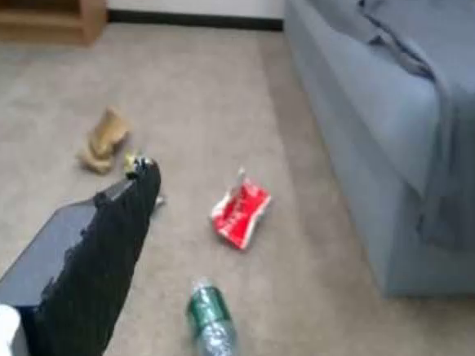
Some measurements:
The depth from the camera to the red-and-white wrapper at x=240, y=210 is 81 cm.
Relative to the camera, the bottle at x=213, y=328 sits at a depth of 54 cm.
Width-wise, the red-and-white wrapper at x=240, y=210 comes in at 8 cm.
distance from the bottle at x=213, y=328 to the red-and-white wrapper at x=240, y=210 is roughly 29 cm
